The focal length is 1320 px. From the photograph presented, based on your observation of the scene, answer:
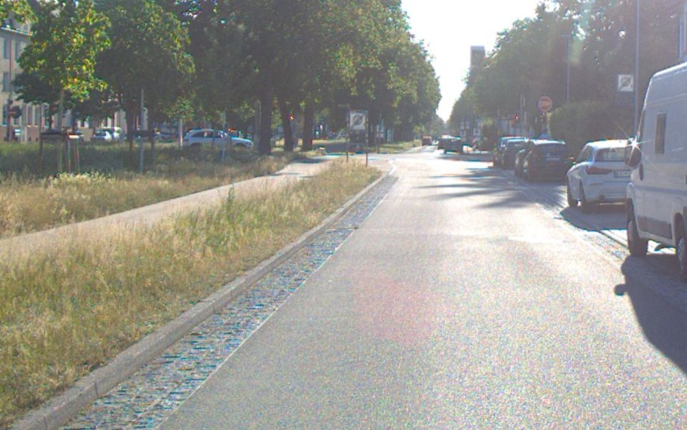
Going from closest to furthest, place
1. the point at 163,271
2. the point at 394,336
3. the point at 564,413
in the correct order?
the point at 564,413 → the point at 394,336 → the point at 163,271

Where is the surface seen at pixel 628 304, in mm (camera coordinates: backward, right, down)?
(-12021, 2617, 790)

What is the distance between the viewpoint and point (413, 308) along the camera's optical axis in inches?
452

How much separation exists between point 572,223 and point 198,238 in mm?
10968

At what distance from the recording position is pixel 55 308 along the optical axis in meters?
9.24

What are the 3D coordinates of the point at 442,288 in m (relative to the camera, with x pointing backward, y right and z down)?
(-13.18, 0.99, 0.69)

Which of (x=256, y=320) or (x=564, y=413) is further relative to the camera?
(x=256, y=320)

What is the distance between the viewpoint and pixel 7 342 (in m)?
8.45

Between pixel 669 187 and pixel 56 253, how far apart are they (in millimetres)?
7250

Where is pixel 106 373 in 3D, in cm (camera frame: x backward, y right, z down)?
(-815, -140, 89)

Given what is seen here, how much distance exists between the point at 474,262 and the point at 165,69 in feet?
71.1

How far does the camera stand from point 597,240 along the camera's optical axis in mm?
20372

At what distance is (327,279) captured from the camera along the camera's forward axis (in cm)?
1425

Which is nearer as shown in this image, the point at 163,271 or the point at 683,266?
the point at 163,271

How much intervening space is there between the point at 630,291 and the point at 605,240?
711cm

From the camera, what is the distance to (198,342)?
10.0 m

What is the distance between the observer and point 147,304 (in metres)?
11.1

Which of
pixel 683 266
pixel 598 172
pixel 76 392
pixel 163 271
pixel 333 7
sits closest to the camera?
pixel 76 392

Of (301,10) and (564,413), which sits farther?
(301,10)

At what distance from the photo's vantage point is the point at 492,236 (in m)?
20.4

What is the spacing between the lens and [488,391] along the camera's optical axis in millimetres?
7668

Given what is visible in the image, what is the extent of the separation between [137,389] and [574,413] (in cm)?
269

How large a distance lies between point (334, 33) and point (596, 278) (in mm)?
43368
